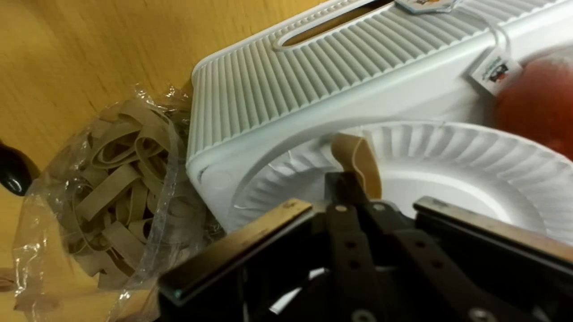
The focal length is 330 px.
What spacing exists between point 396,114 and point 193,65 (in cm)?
21.5

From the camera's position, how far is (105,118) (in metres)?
0.23

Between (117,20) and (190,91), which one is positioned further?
(190,91)

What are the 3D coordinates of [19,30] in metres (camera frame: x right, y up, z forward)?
(-0.234, 0.115, 0.289)

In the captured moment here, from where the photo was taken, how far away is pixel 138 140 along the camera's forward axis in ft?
0.71

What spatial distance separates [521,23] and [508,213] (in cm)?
10.5

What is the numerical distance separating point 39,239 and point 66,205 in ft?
0.13

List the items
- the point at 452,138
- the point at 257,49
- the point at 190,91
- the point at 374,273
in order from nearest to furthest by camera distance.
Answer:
the point at 374,273, the point at 452,138, the point at 257,49, the point at 190,91

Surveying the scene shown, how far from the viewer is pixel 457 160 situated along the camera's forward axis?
170 mm

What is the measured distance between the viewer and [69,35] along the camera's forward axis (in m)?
0.30

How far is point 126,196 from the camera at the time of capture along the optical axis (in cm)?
25.0

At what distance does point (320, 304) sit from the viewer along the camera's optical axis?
0.08 meters

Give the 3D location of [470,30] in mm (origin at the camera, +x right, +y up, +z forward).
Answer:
(100, 71, 178)

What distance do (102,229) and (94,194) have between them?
0.113 ft

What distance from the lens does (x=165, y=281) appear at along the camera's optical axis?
86 mm

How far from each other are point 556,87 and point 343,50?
0.380 ft

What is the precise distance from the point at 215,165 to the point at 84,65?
212mm

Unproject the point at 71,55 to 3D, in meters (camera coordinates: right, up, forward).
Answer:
(-0.199, 0.098, 0.305)

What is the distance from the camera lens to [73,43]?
30.0 centimetres

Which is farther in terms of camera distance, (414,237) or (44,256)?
(44,256)

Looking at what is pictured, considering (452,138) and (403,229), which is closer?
(403,229)

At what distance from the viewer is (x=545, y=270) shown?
0.306 ft

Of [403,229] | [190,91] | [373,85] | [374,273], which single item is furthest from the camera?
[190,91]
